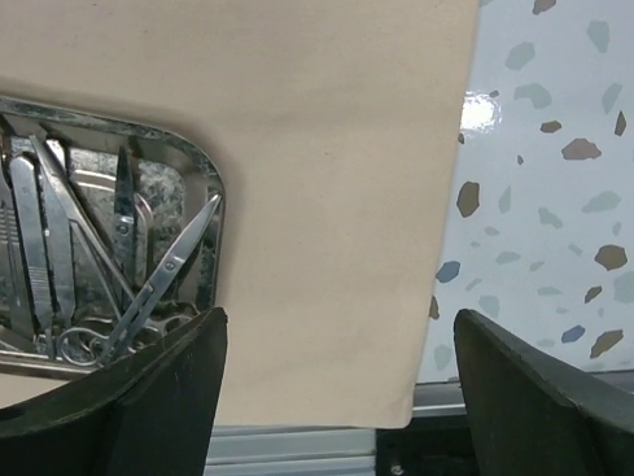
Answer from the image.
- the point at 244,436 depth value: 34.9 cm
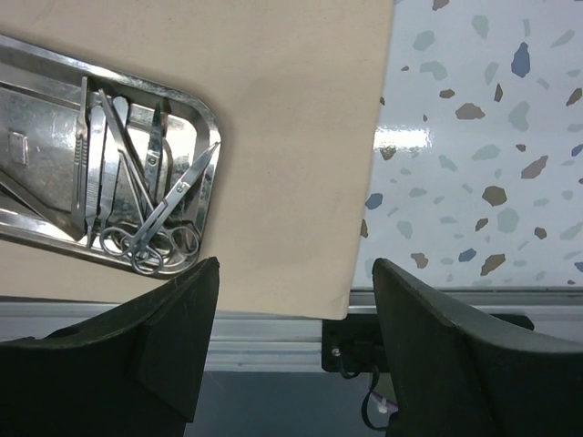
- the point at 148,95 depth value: 25.2 cm
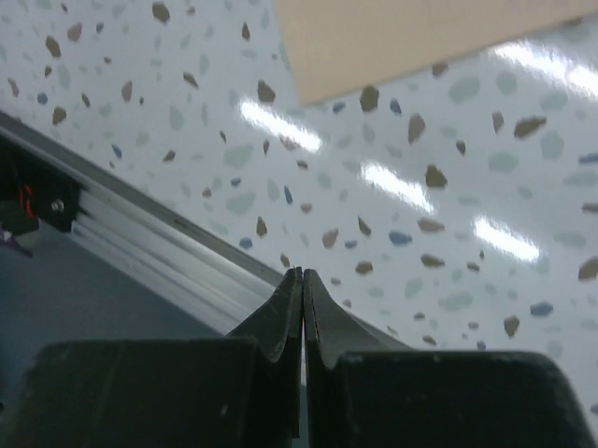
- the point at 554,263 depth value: 26.9 cm
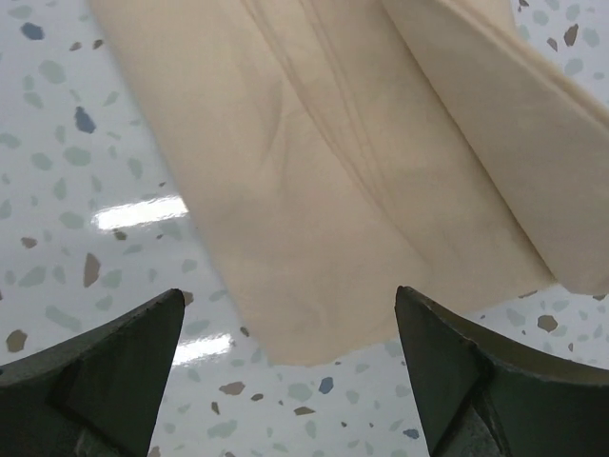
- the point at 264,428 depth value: 31.9 cm
